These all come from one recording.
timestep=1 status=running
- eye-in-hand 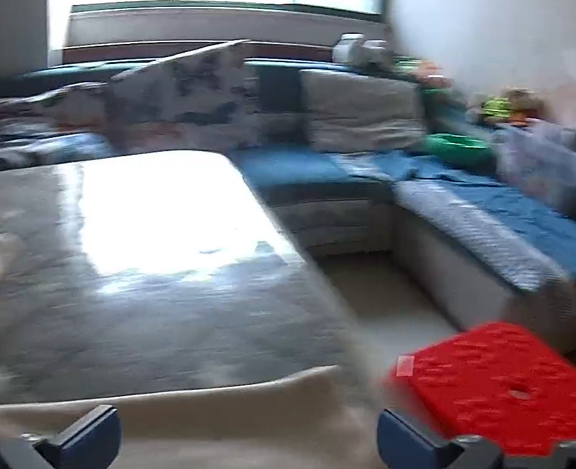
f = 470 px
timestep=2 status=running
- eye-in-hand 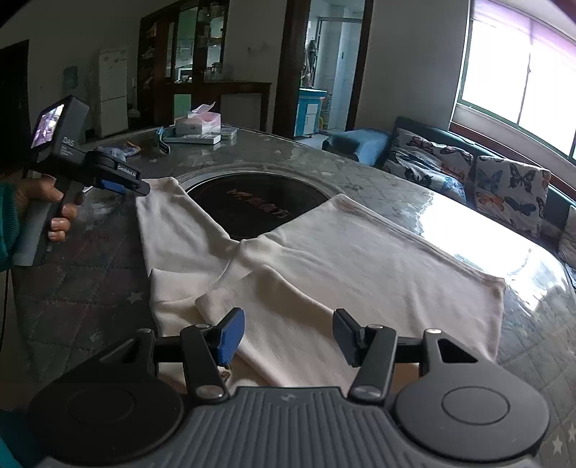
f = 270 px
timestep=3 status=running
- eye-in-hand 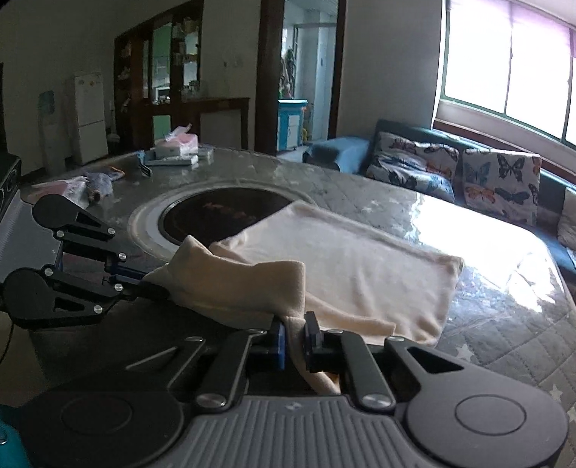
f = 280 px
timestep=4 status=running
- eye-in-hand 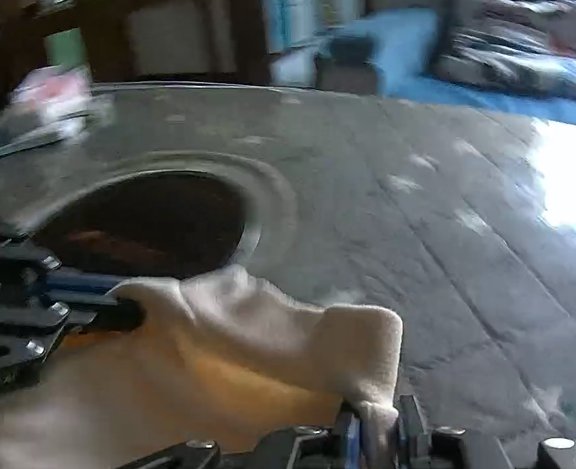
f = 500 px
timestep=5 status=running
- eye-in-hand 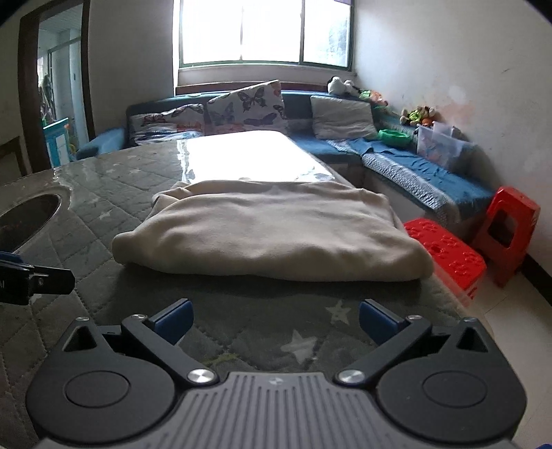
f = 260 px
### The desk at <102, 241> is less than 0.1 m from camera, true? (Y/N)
N.

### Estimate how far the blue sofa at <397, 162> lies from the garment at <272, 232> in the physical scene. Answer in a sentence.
It comes to 1.55 m.

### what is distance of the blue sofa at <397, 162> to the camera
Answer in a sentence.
Its depth is about 1.48 m.

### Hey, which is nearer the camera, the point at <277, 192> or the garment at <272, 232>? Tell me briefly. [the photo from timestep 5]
The garment at <272, 232>.

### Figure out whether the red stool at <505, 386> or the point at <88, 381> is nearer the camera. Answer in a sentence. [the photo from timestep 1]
It's the point at <88, 381>.

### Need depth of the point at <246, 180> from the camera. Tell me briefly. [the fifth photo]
Somewhere near 0.32 m.

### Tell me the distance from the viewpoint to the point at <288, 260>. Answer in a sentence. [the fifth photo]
It's about 0.21 m away.

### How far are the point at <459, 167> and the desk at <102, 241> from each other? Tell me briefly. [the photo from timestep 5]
1.96 m

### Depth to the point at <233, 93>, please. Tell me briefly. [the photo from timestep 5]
1.75 m, roughly.

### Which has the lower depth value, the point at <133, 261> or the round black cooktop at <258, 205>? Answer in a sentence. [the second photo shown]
The point at <133, 261> sits closer.

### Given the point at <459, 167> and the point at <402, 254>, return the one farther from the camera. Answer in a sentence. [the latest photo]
I'd go with the point at <459, 167>.

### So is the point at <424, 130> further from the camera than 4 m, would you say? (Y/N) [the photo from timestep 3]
N.

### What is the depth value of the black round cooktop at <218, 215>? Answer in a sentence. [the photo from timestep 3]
It's about 0.46 m away.

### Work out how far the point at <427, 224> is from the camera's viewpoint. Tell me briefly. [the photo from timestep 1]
Depth: 1.58 m.

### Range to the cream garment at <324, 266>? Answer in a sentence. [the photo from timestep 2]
The camera is 0.27 m from the cream garment at <324, 266>.

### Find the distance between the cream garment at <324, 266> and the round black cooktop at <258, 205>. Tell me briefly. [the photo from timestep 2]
About 0.16 m, straight-line.

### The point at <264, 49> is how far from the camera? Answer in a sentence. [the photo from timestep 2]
It's about 2.18 m away.

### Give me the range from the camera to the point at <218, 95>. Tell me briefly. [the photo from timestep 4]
0.65 m or so.

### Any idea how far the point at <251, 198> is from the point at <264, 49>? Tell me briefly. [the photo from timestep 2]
Roughly 2.68 m.

